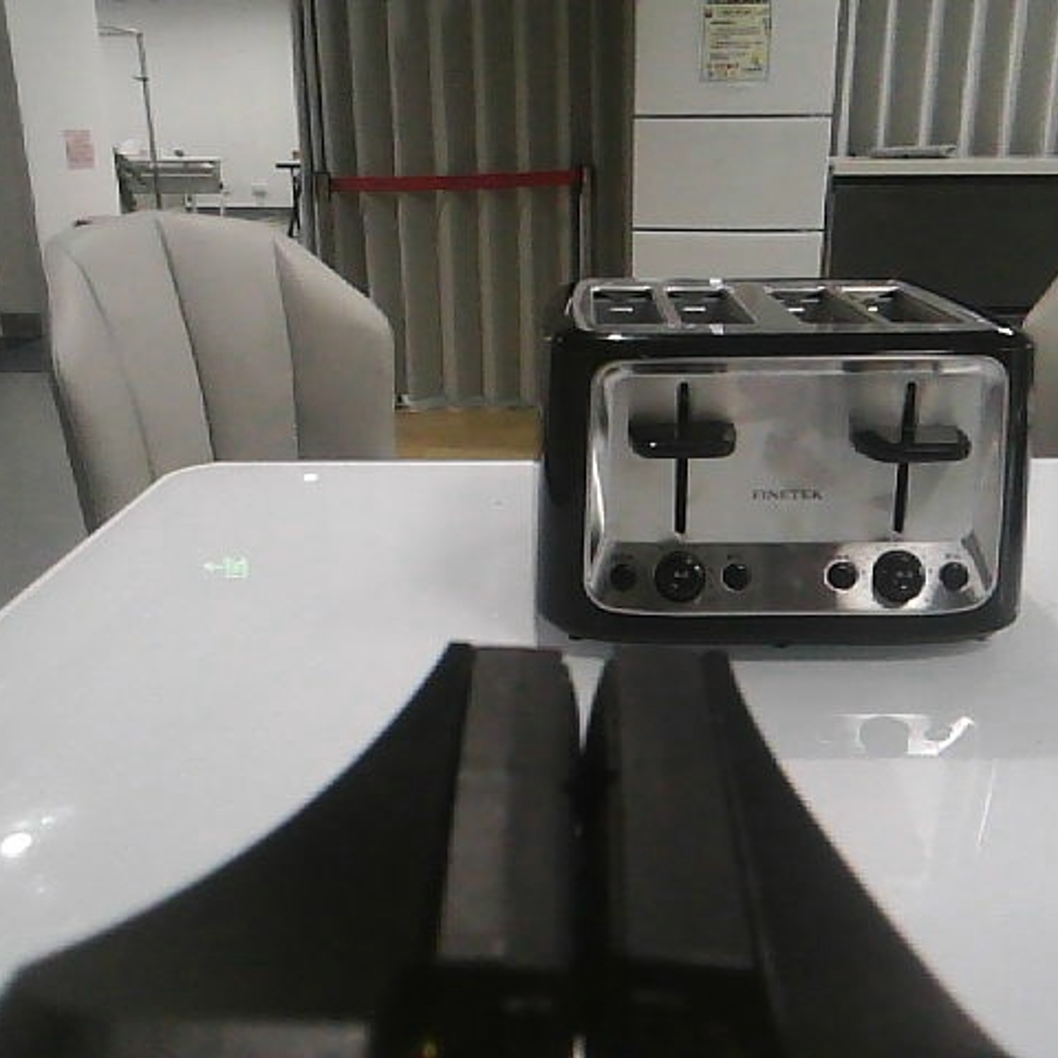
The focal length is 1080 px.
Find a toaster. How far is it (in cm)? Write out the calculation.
Location: (785, 461)
Endpoints: (541, 463), (1028, 463)
Size in pixels = 1028 - 541 = 487 px
Physical size: about 25.4 cm
Depth = focal length * physical size / size in pixels = 1080 * 25.4 / 487 = 56.3 cm
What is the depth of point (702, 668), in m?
0.109
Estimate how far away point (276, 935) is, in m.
0.066
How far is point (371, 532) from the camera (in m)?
0.773
